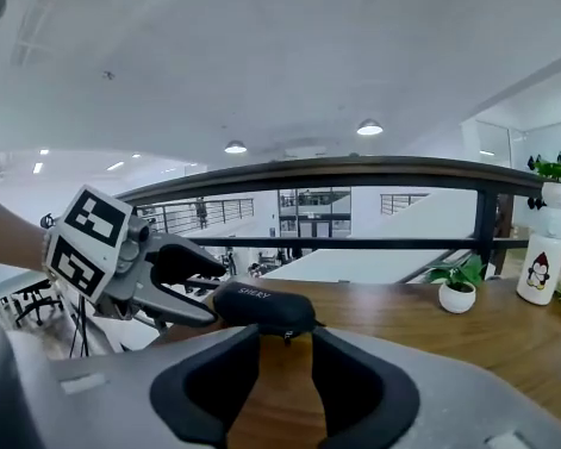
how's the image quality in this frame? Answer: It's bright but a bit soft, with wide-angle distortion bending the straight lines.
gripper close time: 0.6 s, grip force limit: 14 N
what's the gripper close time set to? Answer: The gripper close time is 0.6 s.
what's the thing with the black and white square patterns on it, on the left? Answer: a gripper with fiducial markers
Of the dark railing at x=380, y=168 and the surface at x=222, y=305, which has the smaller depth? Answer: surface at x=222, y=305
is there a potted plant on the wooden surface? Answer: yes, there is
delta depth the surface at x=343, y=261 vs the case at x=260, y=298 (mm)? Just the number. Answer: 1709
